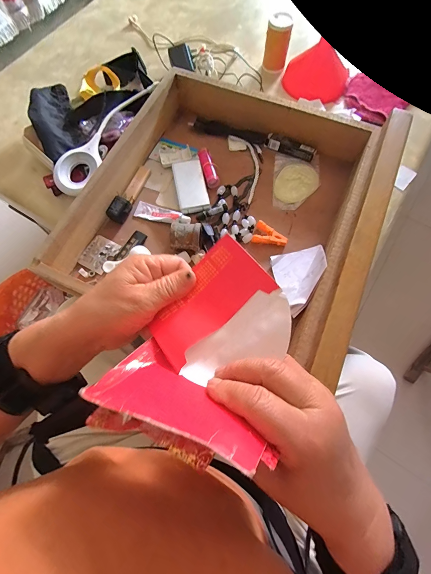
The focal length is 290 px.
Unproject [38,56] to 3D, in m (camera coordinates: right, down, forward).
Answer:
(-0.415, -0.542, 0.674)

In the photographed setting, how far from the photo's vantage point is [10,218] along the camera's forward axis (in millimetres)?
1533

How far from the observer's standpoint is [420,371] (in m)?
0.919

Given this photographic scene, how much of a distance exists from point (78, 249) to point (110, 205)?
0.088 m

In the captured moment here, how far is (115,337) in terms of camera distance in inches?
9.12

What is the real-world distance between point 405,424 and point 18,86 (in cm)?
141.0

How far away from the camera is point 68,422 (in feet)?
0.875

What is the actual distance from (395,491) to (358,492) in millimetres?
987

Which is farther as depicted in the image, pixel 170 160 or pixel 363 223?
pixel 170 160

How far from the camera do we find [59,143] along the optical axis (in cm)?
51.0

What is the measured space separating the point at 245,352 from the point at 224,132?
48.6 cm

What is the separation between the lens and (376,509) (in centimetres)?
18.4

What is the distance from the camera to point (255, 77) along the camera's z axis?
645 mm

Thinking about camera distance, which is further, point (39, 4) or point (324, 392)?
point (39, 4)

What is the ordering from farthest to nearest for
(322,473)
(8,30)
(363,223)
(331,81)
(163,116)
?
(8,30) → (331,81) → (163,116) → (363,223) → (322,473)

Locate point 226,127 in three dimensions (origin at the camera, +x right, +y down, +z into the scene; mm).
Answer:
(22, -305, 548)

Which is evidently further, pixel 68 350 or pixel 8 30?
pixel 8 30

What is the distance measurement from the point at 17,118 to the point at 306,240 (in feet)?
2.140

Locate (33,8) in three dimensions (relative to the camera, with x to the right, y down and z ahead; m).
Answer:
(-0.782, -1.198, 1.232)

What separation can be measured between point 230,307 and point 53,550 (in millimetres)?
188

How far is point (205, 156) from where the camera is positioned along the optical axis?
1.687 ft

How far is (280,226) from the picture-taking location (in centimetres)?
48.2

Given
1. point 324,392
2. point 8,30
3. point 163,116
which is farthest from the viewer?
point 8,30
